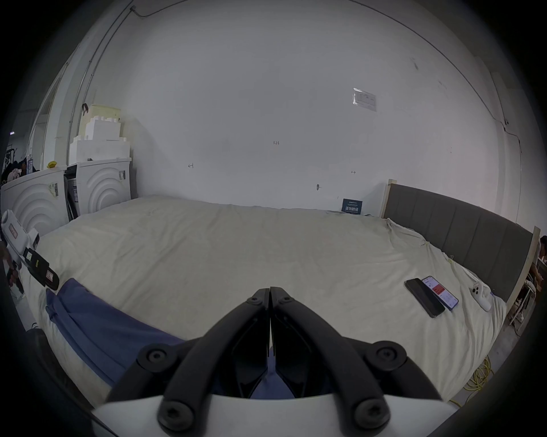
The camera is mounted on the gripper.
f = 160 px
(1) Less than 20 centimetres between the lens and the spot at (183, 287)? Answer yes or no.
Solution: no
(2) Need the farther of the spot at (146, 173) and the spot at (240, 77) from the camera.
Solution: the spot at (146, 173)
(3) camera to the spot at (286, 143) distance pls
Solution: around 107.0 centimetres
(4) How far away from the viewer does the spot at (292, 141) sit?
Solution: around 106.5 centimetres
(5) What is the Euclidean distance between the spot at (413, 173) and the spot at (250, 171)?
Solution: around 146.7 centimetres
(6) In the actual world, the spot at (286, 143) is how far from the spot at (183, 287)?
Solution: around 106.8 centimetres
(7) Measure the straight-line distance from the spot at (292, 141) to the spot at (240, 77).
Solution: around 66.2 centimetres
